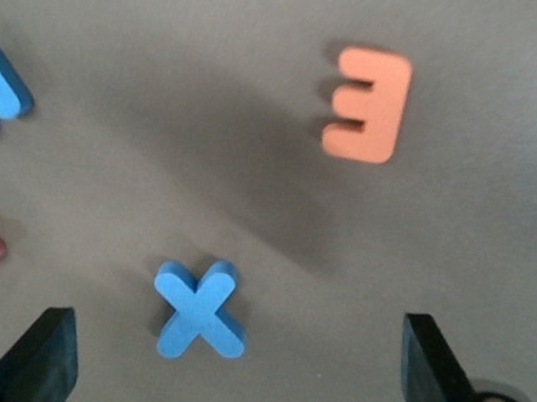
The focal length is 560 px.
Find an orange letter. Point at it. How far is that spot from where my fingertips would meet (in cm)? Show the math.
Where the fingertips would meet: pixel (240, 338), depth ≈ 16.4 cm
Orange letter: pixel (374, 102), depth ≈ 15.8 cm
Ahead = object depth − fingertip depth = 15.8 − 16.4 = -0.6 cm
Right of the fingertips ≈ 3.9 cm
Down from the fingertips ≈ -7.0 cm
Distance = √(ahead² + right² + down²) = √((-0.6)² + 3.9² + (-7.0)²) = 8.0 cm
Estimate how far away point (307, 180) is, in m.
0.174
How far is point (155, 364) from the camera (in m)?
0.194
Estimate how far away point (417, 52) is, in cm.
16.2
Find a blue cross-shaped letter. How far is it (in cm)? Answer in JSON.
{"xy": [199, 315], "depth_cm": 17.9}
